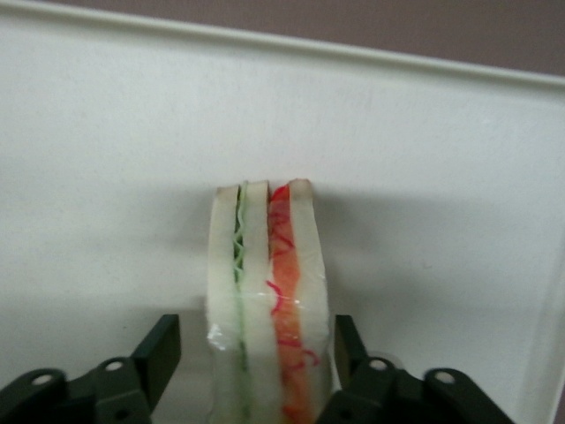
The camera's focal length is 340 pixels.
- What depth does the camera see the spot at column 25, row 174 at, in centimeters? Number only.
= 16
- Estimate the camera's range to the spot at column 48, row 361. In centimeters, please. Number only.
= 18
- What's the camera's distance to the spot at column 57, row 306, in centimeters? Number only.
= 18
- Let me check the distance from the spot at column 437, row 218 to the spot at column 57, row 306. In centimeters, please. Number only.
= 21
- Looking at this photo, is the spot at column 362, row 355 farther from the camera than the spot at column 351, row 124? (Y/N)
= N
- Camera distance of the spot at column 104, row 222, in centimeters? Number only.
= 17
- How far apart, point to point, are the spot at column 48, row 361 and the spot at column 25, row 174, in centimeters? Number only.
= 10
